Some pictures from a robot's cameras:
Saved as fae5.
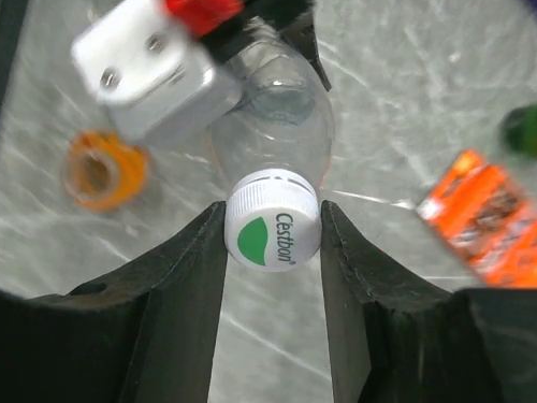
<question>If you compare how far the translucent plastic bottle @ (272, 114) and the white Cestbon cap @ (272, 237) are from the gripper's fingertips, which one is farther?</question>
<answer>the translucent plastic bottle</answer>
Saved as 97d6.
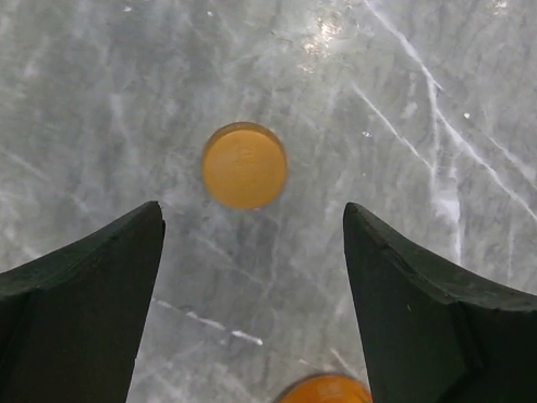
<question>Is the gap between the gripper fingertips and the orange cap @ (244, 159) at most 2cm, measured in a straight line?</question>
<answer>nope</answer>
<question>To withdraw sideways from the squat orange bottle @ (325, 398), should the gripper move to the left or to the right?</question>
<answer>left</answer>
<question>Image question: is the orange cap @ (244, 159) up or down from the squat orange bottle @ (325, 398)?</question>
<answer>up</answer>
